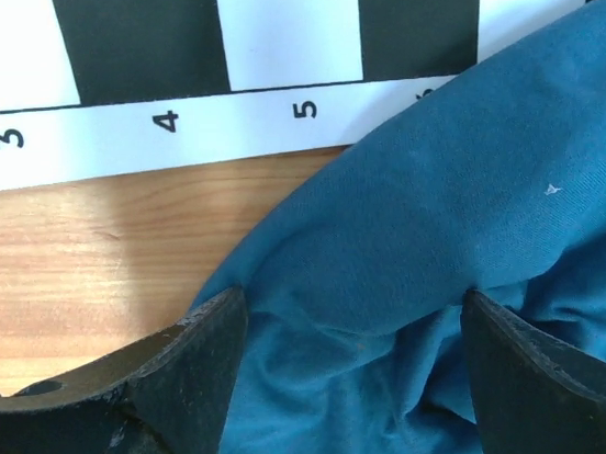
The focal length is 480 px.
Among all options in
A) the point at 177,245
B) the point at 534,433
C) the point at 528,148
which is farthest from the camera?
the point at 177,245

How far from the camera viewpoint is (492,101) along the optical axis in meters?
0.124

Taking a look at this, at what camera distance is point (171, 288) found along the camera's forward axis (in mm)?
150

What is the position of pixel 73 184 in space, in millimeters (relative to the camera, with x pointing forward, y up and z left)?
(134, 11, 61)

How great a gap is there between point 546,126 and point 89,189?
0.124 meters

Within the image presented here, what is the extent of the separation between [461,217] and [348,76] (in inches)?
2.01

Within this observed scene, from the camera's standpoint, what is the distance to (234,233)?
14.7cm

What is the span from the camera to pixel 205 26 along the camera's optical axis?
124mm

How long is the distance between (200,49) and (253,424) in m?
0.115

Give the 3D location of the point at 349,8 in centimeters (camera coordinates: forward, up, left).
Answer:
(12.9, 5.9, -1.3)

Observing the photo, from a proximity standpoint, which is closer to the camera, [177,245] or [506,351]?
[506,351]

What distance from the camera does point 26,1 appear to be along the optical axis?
0.116 m

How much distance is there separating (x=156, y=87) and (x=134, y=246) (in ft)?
0.150

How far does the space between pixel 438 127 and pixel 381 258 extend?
0.129 feet

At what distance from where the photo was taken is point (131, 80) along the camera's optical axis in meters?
0.126

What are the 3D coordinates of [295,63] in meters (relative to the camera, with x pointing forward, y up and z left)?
(0.131, 0.045, 0.002)

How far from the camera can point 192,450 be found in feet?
0.349

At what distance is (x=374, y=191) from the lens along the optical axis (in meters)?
0.130

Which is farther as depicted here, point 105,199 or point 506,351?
point 105,199

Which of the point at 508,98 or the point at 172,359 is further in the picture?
the point at 508,98

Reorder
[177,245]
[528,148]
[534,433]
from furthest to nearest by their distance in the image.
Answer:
[177,245] → [528,148] → [534,433]

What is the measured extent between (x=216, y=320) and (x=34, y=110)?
6.8cm

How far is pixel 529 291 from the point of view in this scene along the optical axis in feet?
0.492
